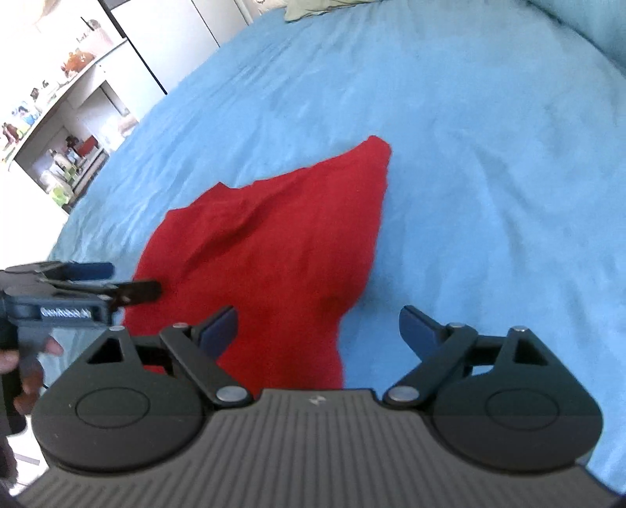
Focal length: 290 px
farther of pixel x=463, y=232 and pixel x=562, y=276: Pixel x=463, y=232.
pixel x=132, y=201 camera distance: 390 mm.
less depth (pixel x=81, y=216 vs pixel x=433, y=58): Pixel x=433, y=58.
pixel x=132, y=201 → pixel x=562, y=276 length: 526 mm.
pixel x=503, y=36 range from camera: 347 mm.
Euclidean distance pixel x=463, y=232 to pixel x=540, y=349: 126 mm.
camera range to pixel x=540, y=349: 66 mm.
